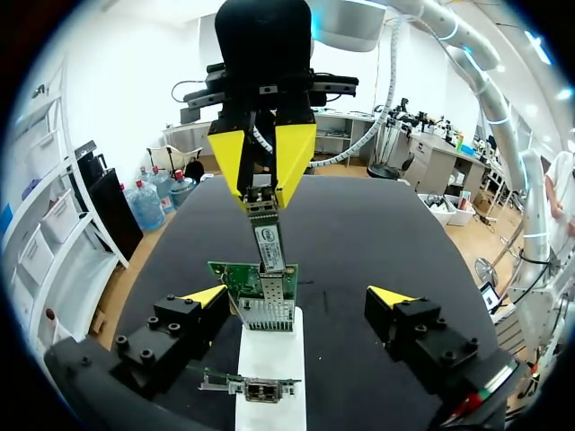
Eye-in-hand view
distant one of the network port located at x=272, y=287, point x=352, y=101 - point x=352, y=101
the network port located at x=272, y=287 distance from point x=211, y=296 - 6.3cm
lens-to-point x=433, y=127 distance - 189.0cm
